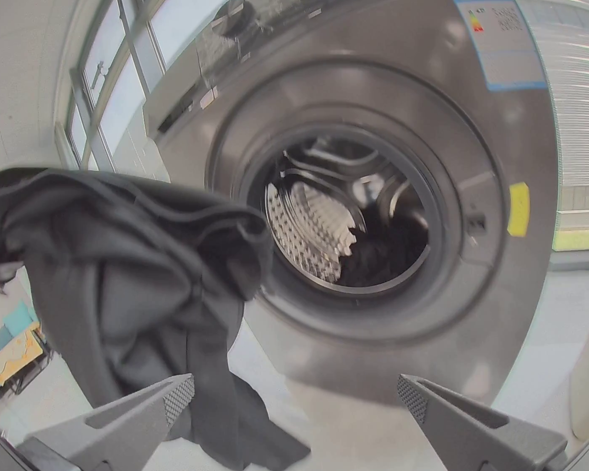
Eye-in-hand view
Prompt: Is the spot at (345, 378) nearer the camera than the spot at (382, 305), or is it the reverse? Use a full sentence.
Response: Checking the spot at (345, 378) against the spot at (382, 305), the one with less depth is the spot at (382, 305).

Prompt: Camera-to-spot at (478, 166) range? A rough figure will do. Use a full sentence.
Response: From the viewpoint of this photo, the spot at (478, 166) is 179 mm away.

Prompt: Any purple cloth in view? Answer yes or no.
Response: no

Prompt: Find a dark cloth. Give the pixel, then the depth in millimetres.
Response: (382, 256), 420 mm

